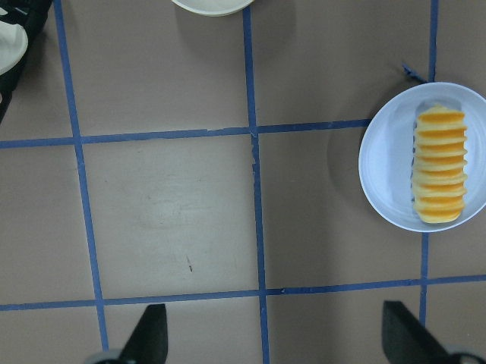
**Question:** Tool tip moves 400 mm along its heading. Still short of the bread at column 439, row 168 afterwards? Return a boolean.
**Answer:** false

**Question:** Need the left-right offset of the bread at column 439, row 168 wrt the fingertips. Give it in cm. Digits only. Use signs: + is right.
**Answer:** +23.1

